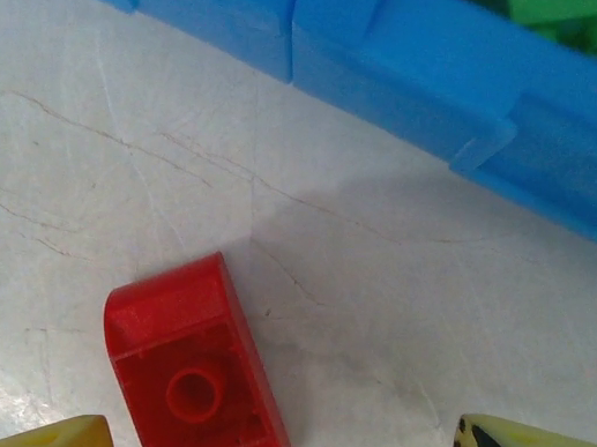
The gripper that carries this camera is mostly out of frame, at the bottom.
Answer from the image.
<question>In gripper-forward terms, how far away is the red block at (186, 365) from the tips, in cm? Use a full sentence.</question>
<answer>In the gripper's forward direction, the gap from the tips to the red block at (186, 365) measures 2.1 cm.</answer>
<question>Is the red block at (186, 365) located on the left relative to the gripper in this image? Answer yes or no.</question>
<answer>Yes.</answer>
